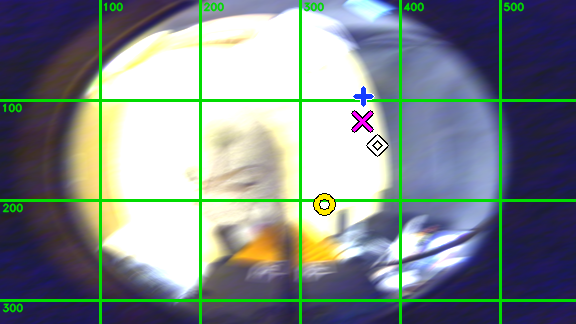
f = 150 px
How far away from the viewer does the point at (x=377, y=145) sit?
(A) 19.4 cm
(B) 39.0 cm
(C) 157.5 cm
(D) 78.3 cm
B
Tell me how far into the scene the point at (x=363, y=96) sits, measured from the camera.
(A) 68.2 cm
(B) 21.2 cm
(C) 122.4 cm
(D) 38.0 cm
D
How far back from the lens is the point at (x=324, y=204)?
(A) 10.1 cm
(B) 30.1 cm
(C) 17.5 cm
B
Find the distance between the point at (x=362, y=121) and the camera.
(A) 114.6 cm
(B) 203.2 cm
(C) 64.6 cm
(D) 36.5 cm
D
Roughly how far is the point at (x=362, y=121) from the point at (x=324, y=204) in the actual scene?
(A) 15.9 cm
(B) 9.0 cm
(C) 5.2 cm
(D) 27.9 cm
D
